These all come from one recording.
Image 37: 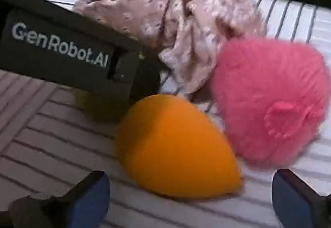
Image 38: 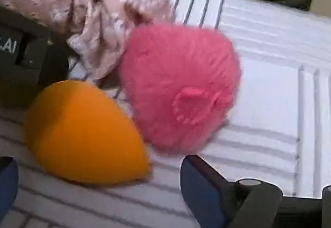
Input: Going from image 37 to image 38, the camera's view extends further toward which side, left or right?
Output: right
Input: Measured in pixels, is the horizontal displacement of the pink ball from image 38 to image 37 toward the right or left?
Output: right
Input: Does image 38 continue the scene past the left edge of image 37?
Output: no
